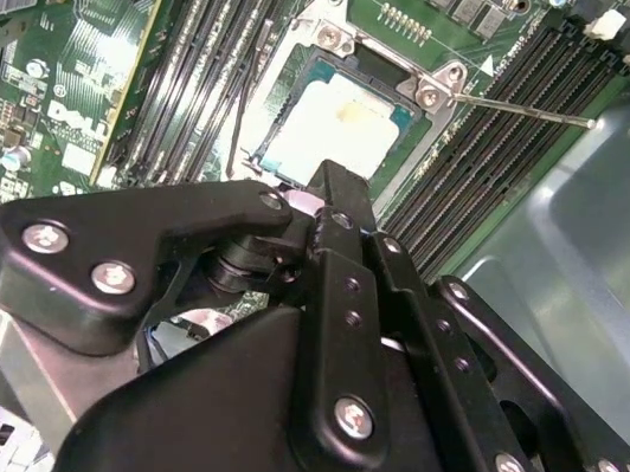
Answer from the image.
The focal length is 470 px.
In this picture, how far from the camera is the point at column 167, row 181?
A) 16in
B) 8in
B
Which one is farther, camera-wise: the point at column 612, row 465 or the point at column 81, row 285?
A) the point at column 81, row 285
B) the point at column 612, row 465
B
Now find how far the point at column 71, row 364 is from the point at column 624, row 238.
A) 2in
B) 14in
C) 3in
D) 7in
D
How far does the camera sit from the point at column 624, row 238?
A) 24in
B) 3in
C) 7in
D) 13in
C
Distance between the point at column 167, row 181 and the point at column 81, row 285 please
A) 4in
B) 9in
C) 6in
C
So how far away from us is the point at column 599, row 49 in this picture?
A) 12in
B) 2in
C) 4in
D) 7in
D
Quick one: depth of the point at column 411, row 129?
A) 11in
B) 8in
B
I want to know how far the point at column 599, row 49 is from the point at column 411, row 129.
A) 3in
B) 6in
A
